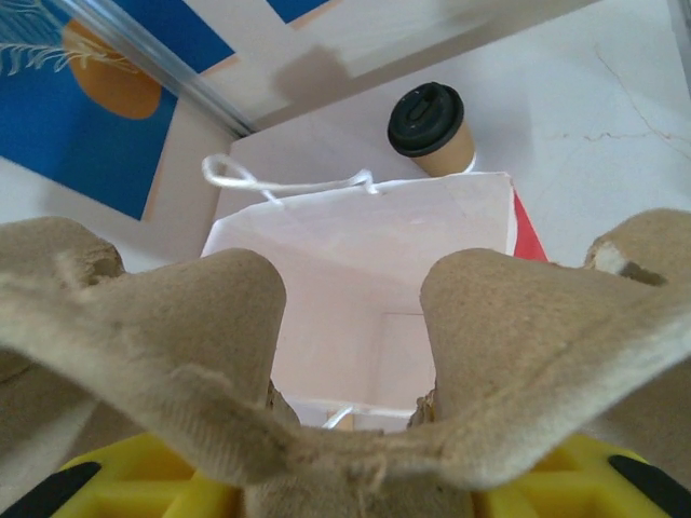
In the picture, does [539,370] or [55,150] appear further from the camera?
[55,150]

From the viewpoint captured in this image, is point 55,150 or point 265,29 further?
point 265,29

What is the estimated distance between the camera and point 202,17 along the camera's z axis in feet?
2.145

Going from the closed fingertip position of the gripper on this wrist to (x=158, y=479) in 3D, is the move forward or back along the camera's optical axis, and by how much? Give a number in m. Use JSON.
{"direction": "back", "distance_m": 0.029}

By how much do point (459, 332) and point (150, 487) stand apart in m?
0.052

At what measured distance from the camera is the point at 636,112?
434 mm

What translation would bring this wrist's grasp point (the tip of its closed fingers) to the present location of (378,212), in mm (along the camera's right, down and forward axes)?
(19, -64, 173)

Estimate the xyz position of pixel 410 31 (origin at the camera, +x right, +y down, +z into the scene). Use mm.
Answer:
(98, -345, 642)

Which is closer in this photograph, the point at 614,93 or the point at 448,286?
the point at 448,286

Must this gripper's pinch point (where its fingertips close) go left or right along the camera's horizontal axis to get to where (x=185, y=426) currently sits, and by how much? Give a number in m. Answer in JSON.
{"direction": "left", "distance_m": 0.018}

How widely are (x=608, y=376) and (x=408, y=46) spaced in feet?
2.344

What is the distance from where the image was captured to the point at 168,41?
0.700 meters

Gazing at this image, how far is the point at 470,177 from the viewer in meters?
0.212

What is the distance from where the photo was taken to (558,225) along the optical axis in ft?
1.433

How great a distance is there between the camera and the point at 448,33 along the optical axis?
2.091 ft

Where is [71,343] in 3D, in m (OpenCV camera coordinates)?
(-0.031, 0.010, 0.047)

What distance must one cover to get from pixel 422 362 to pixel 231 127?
2.056ft

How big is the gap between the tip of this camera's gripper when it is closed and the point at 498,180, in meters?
0.150

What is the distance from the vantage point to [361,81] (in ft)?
2.408

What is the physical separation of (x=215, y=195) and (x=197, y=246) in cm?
11.3

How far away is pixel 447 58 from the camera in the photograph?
63.8cm

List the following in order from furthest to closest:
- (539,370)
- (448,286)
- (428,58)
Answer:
(428,58)
(448,286)
(539,370)

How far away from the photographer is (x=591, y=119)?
1.504 ft

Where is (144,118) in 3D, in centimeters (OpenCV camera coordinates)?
(-33.8, -23.5, 70.6)

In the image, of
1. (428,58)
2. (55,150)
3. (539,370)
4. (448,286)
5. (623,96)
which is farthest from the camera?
(428,58)

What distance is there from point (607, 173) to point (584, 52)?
0.168 m

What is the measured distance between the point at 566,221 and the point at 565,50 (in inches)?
9.04
